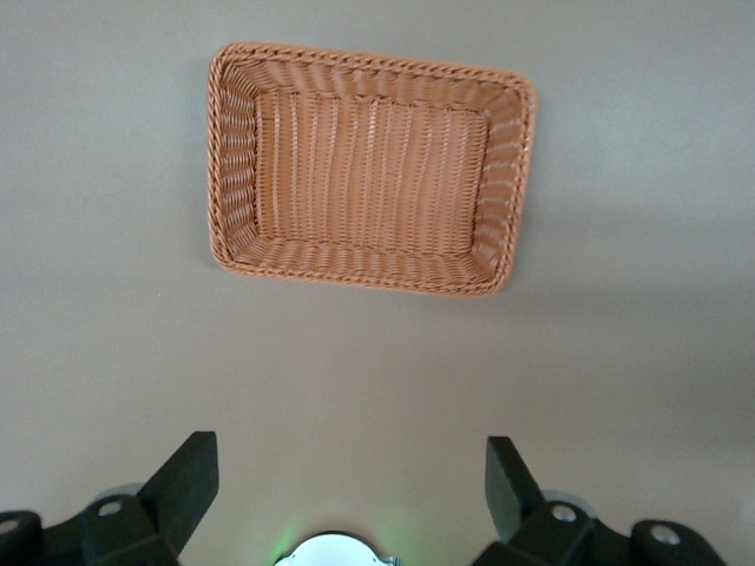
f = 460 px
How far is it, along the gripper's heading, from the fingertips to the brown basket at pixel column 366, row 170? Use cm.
40.1

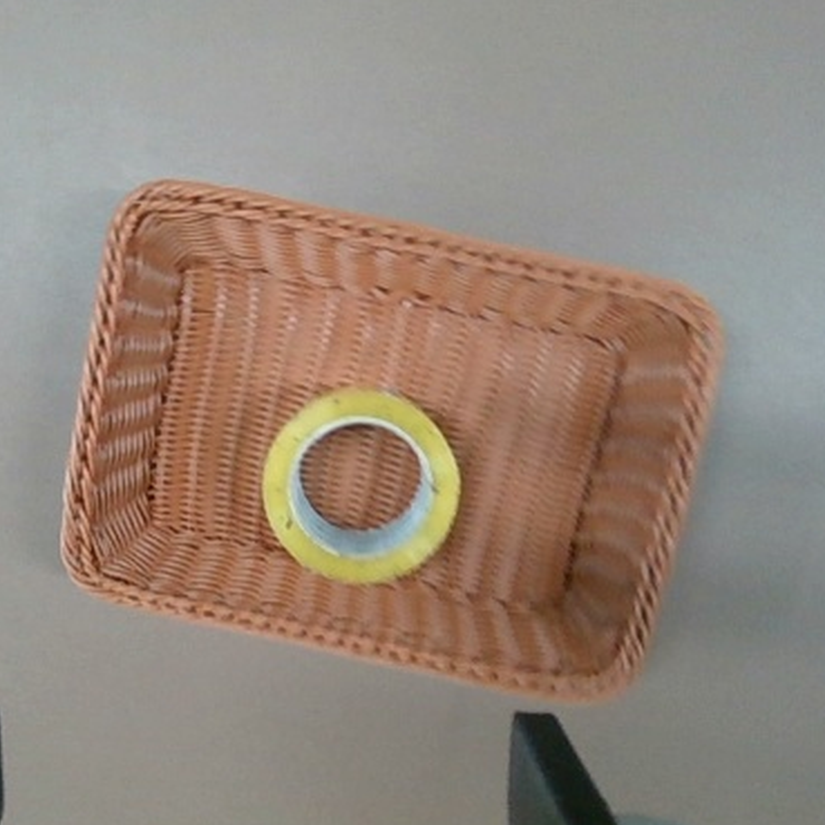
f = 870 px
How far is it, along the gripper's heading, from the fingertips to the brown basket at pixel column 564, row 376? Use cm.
37.5

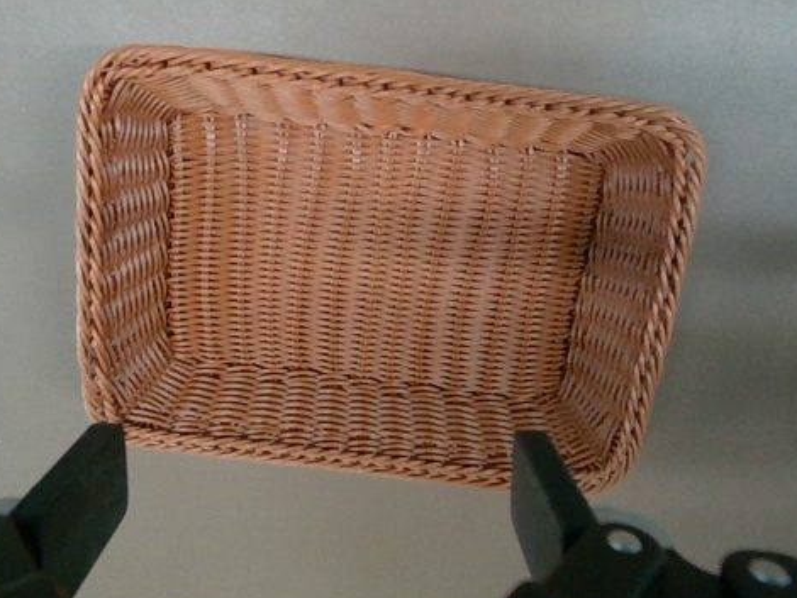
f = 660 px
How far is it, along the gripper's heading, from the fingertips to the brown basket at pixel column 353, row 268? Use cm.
27.3

